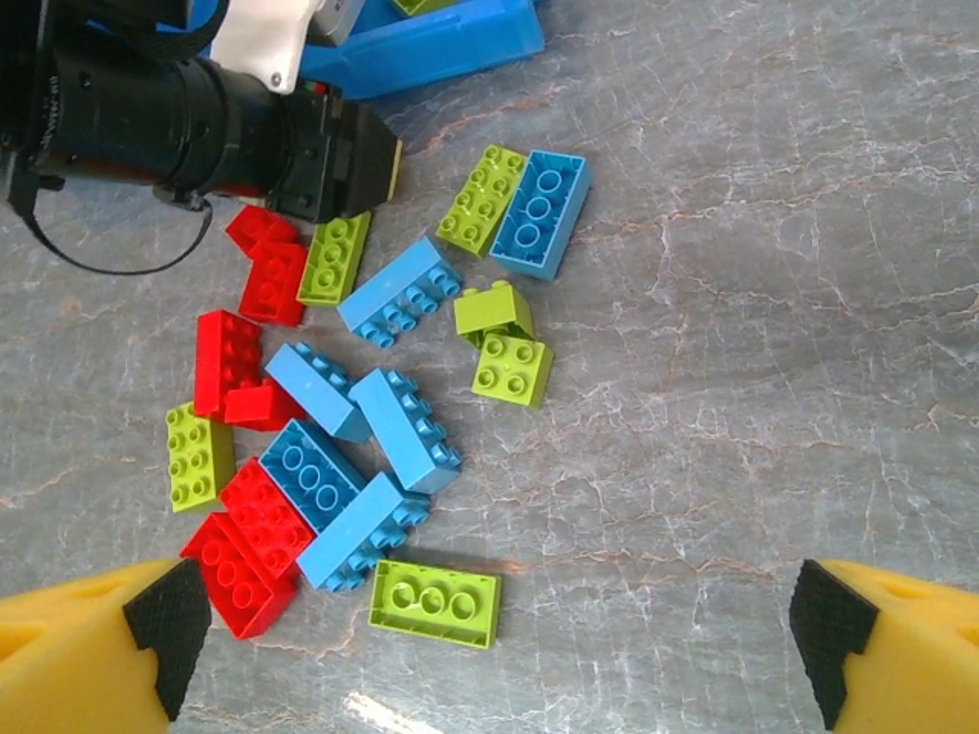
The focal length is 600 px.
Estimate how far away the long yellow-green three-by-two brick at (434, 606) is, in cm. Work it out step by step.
Real span ≈ 3.2 cm
Edge pixels: (430, 637), (440, 569)
Span in pixels = √((440 - 430)² + (637 - 569)²) = 69 px
Depth = focal length × real span / span in pixels = 600 × 3.2 / 69 = 27.8 cm
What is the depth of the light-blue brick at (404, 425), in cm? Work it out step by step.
Real span ≈ 6.9 cm
Edge pixels: (373, 372), (441, 488)
Span in pixels = √((441 - 373)² + (488 - 372)²) = 134 px
Depth = focal length × real span / span in pixels = 600 × 6.9 / 134 = 30.9 cm
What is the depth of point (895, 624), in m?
0.070
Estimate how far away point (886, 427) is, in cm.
25.2
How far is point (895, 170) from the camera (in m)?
0.279
